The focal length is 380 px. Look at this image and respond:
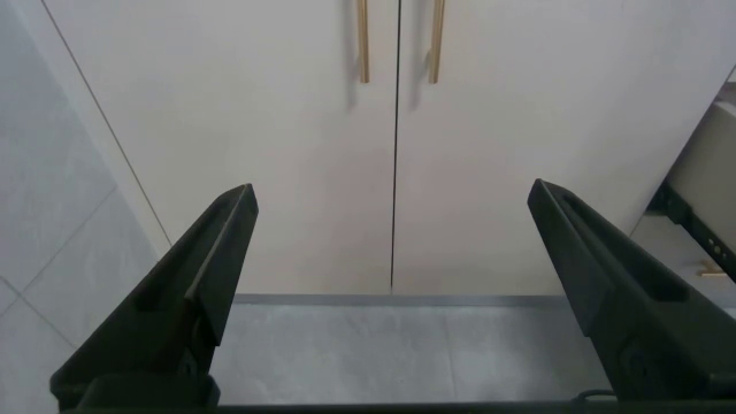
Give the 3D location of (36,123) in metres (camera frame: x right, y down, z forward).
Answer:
(-0.398, -0.107, 0.445)

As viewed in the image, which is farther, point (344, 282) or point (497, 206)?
point (344, 282)

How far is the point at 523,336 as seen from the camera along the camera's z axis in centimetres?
78.5

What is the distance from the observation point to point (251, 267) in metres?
0.700

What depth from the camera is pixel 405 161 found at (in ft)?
1.748

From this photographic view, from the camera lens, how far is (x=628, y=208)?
1.905 feet

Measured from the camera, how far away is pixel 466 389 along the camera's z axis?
714 millimetres

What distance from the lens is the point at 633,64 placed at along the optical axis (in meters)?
0.435

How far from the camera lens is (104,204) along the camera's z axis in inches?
21.70

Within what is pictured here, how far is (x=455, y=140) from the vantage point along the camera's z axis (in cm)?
50.9

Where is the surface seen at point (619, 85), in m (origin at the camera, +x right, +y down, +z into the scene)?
(0.312, -0.155, 0.452)

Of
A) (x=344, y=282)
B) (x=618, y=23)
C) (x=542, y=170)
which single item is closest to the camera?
(x=618, y=23)

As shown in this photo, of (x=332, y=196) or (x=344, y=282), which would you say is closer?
(x=332, y=196)

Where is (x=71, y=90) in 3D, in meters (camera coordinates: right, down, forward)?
(-0.379, -0.157, 0.476)

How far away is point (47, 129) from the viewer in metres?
0.460

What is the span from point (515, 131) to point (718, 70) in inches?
9.32

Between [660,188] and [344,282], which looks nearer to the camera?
[660,188]

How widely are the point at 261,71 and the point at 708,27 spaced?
20.10 inches

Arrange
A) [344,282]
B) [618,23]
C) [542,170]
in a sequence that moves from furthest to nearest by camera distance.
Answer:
[344,282]
[542,170]
[618,23]

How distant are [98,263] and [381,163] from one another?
44.2 centimetres

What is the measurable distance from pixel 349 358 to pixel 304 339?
10.5 cm

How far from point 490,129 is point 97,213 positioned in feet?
1.876

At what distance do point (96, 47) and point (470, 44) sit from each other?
1.449 feet
